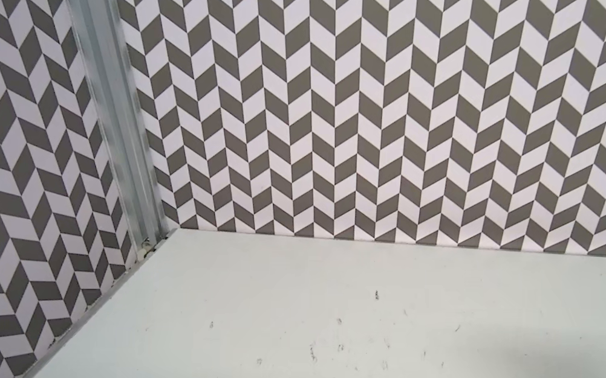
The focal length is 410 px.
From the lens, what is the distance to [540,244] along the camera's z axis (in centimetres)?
46.4

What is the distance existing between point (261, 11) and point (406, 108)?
0.171 metres

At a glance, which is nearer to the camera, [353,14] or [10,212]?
[10,212]

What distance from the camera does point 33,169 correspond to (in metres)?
0.399

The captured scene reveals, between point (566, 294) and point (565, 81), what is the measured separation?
0.647 feet

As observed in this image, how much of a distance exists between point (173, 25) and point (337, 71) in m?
0.176

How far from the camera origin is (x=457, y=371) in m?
0.276

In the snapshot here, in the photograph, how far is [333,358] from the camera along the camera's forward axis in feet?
0.955

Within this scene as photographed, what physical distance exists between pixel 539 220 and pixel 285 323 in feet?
1.060

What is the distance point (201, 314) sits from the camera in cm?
34.7

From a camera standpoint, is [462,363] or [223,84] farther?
[223,84]

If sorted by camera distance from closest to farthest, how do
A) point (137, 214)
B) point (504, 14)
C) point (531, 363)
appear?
point (531, 363)
point (504, 14)
point (137, 214)

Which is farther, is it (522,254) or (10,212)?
(522,254)

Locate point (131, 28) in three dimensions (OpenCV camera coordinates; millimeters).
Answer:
(-176, -149, 488)

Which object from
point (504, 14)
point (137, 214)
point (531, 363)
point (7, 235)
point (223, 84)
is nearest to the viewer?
point (531, 363)

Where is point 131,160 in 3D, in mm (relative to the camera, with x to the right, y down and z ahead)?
(-195, -23, 505)

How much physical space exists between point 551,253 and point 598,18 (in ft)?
0.755

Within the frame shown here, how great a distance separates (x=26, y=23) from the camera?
408 mm

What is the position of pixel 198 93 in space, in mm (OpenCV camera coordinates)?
(-112, -92, 496)

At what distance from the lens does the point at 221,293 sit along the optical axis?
0.377 meters

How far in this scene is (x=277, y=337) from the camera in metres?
0.317

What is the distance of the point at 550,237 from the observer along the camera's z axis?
459mm

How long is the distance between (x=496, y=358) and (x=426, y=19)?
0.301 metres
